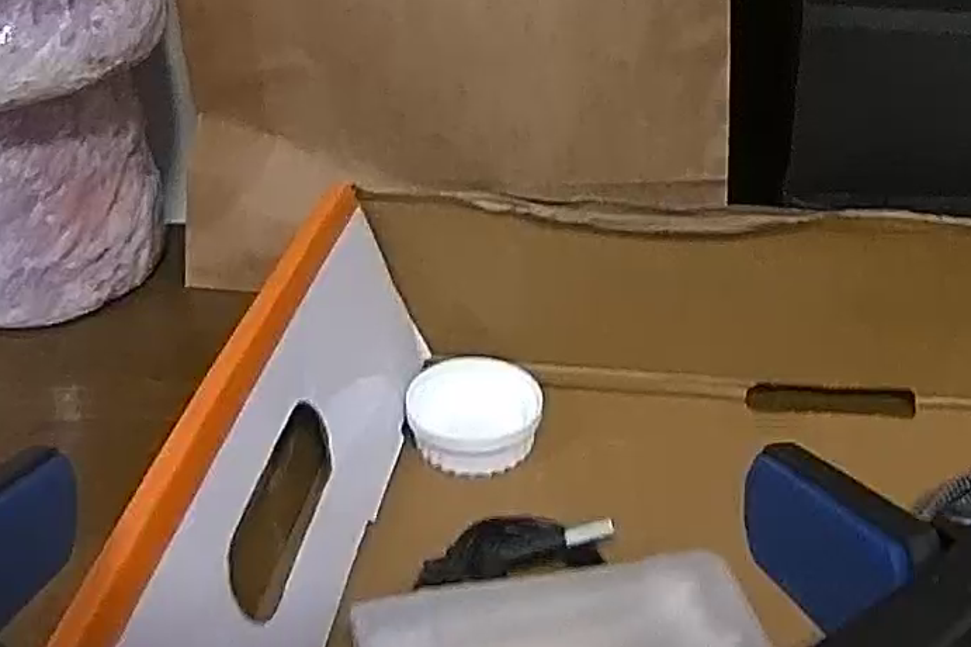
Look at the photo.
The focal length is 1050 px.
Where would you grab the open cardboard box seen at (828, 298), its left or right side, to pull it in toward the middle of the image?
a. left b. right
a
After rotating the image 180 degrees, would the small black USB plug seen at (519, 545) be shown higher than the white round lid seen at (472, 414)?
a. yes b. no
a
